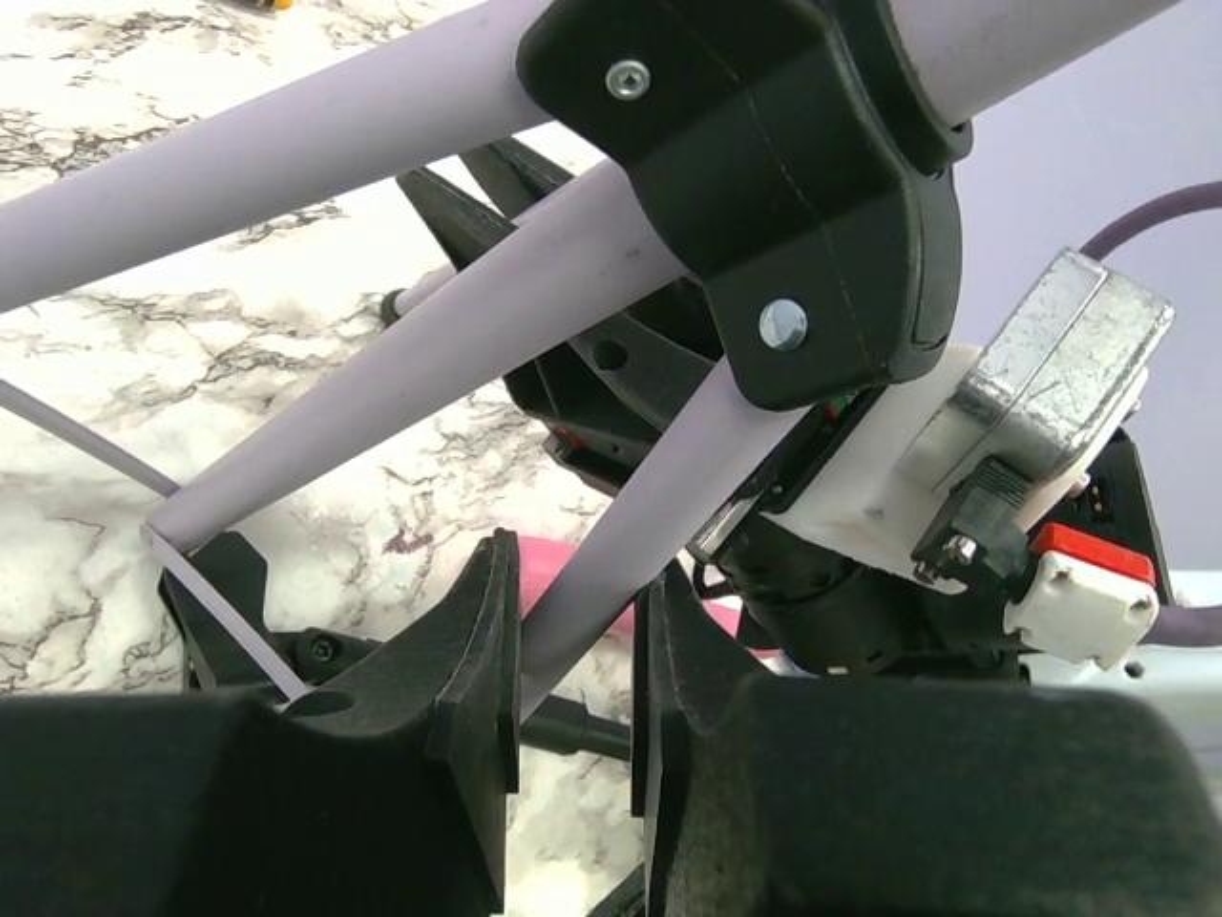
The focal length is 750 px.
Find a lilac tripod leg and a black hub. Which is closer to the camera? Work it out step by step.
Lilac tripod leg: at (631, 554), depth ≈ 12.6 cm
Black hub: at (764, 172), depth ≈ 9.6 cm
Depths: 9.6 < 12.6
Closer: black hub
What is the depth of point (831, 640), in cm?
23.7
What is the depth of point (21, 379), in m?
0.266
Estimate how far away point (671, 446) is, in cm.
12.3
